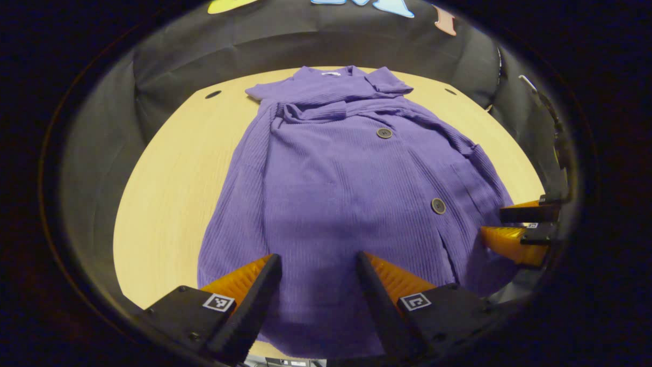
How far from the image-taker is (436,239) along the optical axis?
0.138 metres

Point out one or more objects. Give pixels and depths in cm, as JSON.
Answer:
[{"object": "table", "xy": [174, 169], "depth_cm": 20.0}, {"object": "purple garment", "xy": [346, 195], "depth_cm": 17.4}]

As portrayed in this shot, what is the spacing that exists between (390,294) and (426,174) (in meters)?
0.170

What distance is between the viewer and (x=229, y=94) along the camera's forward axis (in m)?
0.357

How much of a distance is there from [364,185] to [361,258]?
88 mm

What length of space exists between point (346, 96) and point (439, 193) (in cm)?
22.8

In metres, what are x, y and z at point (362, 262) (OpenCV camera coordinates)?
(0.030, 0.072, 0.122)

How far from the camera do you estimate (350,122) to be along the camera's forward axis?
24.1 cm

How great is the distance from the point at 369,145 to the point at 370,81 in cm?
26.3

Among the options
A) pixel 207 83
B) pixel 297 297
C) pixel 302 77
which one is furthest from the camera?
pixel 207 83

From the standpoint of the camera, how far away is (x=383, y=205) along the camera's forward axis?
0.167m

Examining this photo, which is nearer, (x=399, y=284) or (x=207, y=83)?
(x=399, y=284)

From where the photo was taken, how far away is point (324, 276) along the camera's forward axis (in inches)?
5.01

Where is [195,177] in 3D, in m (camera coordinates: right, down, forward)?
(-0.187, -0.012, 0.192)

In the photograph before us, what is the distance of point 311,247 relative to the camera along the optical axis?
144mm

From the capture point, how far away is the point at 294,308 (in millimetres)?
108

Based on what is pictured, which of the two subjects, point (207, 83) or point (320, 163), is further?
point (207, 83)

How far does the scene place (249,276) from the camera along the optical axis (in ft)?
0.312
